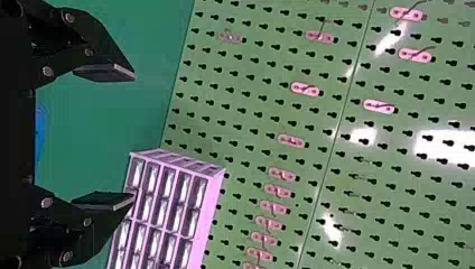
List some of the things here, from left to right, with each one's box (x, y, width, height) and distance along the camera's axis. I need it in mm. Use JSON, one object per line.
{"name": "pink storage rack", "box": [108, 149, 117, 120], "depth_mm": 597}
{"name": "green perforated pegboard", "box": [164, 0, 311, 269], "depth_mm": 664}
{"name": "pink pegboard hook", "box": [217, 28, 26, 17], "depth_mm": 710}
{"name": "pink pegboard hook", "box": [246, 248, 27, 14], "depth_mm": 714}
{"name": "pink pegboard hook", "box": [251, 232, 28, 15], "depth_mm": 713}
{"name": "pink pegboard hook", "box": [255, 216, 31, 15], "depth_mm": 709}
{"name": "pink pegboard hook", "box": [260, 201, 30, 14], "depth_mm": 701}
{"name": "pink pegboard hook", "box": [264, 184, 30, 14], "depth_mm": 703}
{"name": "pink pegboard hook", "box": [269, 167, 28, 15], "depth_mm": 703}
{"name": "pink pegboard hook", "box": [278, 134, 28, 14], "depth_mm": 694}
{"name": "pink pegboard hook", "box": [290, 82, 33, 16], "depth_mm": 679}
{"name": "pink pegboard hook", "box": [305, 30, 30, 15], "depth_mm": 664}
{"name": "pink pegboard hook", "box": [363, 99, 32, 15], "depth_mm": 651}
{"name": "pink pegboard hook", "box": [390, 7, 35, 15], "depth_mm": 632}
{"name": "pink pegboard hook", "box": [398, 46, 37, 17], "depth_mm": 634}

